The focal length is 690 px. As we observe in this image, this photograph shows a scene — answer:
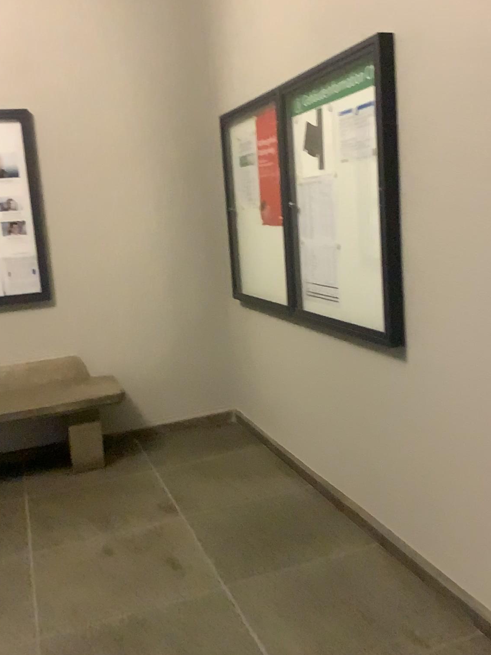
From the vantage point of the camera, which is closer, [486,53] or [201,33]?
[486,53]

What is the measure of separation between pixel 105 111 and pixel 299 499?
2566 mm

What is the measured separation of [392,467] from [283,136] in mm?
1662

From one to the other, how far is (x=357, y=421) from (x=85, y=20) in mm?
2873

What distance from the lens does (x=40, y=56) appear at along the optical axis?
404cm

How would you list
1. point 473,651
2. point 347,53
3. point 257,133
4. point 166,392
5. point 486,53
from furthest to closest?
1. point 166,392
2. point 257,133
3. point 347,53
4. point 473,651
5. point 486,53

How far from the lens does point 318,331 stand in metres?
3.35

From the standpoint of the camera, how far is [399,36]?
234cm

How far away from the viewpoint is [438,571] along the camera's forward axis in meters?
2.53

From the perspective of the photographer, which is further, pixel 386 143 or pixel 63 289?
pixel 63 289

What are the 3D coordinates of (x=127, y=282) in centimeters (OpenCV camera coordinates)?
(-75, -28, 440)

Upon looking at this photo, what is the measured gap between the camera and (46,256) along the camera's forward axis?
419 cm

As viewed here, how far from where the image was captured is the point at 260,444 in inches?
168

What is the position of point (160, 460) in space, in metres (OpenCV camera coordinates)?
(-0.50, 0.79, 4.13)

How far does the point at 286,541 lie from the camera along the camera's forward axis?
2993 millimetres

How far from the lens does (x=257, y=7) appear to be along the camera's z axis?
356 cm

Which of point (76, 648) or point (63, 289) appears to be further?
point (63, 289)

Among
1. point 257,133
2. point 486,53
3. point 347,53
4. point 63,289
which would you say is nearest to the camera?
point 486,53

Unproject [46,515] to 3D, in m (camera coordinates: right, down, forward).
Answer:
(-0.98, 0.93, 3.48)

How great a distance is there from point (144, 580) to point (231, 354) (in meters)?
2.09

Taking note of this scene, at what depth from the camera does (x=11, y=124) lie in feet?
13.2

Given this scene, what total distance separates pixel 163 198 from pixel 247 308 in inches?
35.1

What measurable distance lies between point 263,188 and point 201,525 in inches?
68.4
